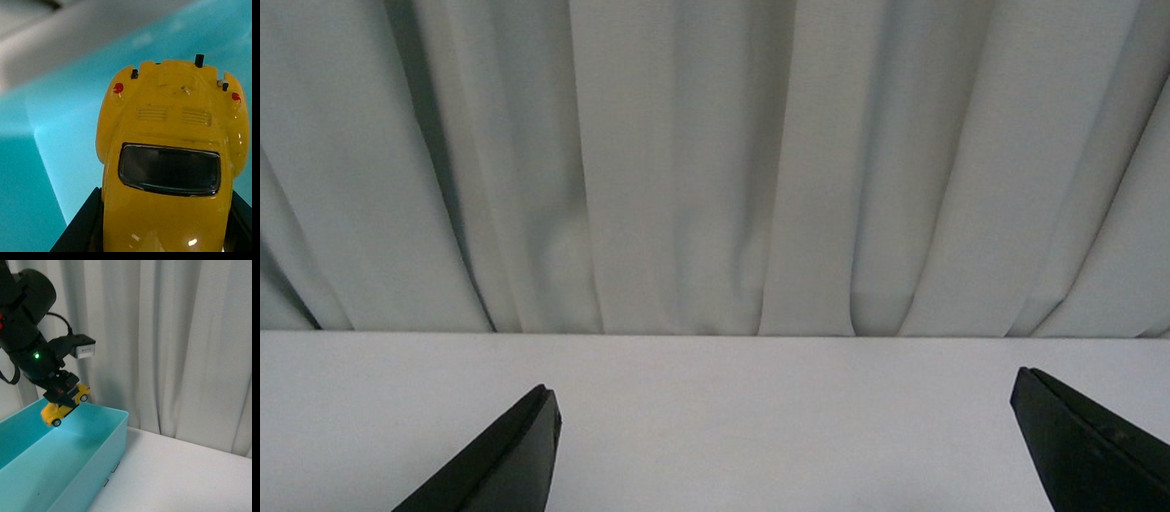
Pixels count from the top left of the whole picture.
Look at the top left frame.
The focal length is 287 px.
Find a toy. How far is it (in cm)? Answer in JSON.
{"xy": [168, 191], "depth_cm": 7.3}
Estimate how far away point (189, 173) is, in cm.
7.3
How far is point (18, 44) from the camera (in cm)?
28.3
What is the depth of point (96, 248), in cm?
7.7
